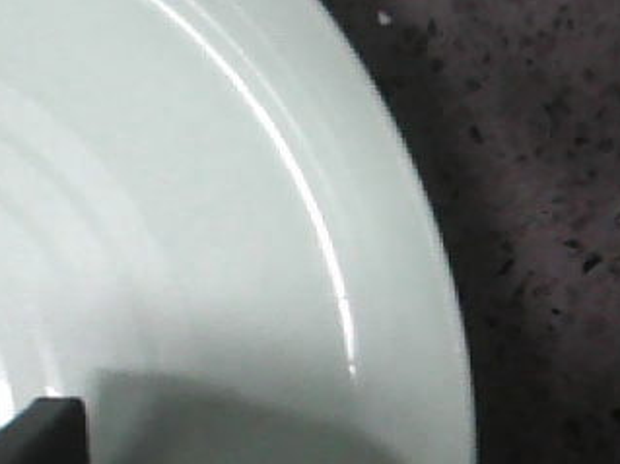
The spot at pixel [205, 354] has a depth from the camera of 0.146 m.
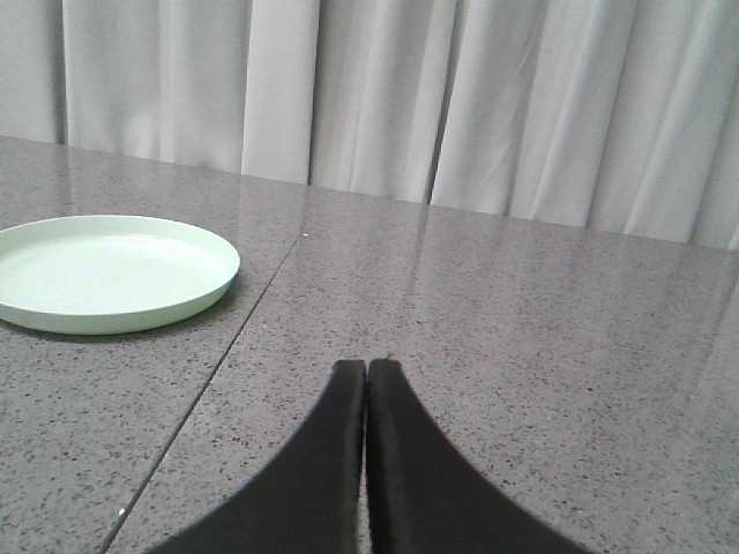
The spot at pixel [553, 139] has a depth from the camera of 0.736 m.
